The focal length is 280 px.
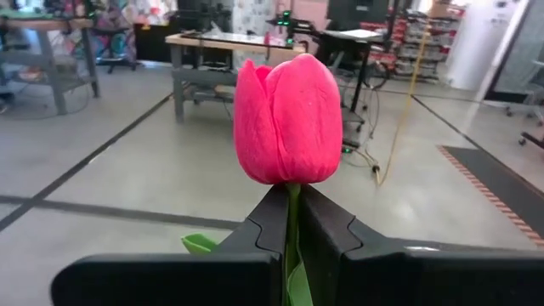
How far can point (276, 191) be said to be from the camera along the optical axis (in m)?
0.095

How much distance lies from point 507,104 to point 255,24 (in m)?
4.300

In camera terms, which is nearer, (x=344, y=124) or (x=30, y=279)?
(x=30, y=279)

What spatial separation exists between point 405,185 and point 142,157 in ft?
6.985

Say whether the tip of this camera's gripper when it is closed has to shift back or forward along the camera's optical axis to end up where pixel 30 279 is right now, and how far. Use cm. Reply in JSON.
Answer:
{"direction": "forward", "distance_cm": 111.6}

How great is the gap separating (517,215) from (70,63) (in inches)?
167.86

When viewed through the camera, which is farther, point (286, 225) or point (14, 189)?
point (14, 189)

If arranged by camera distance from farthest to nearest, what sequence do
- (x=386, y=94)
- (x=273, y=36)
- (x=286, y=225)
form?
(x=386, y=94)
(x=273, y=36)
(x=286, y=225)

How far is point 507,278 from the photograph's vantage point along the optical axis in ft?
0.115

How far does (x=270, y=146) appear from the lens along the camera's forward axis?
0.294 ft

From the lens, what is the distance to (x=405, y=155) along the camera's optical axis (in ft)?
8.881

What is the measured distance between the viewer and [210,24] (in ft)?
9.290

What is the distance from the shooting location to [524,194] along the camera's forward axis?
89.23 inches

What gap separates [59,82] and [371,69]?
3251 millimetres

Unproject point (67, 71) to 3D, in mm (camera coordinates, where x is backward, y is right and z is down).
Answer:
(-2855, -2121, -829)

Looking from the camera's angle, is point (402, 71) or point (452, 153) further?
point (402, 71)

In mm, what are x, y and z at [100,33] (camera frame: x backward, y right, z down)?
(-4308, -2676, -1853)

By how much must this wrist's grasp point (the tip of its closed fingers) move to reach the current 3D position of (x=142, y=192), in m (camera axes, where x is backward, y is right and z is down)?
(-1.720, -0.863, 0.256)

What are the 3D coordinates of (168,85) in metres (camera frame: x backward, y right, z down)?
(-3.928, -1.451, -0.937)

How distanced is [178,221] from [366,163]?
1688mm

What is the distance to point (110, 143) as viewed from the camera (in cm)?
236.3

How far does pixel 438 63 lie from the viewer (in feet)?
18.180

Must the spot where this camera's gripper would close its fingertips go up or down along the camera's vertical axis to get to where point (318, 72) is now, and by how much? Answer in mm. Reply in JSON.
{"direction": "up", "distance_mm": 44}

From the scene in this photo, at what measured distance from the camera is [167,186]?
6.264 ft

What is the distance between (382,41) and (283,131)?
2.849 m

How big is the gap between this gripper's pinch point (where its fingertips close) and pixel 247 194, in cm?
184.7

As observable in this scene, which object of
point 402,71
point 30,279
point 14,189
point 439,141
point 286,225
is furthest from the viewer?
point 402,71
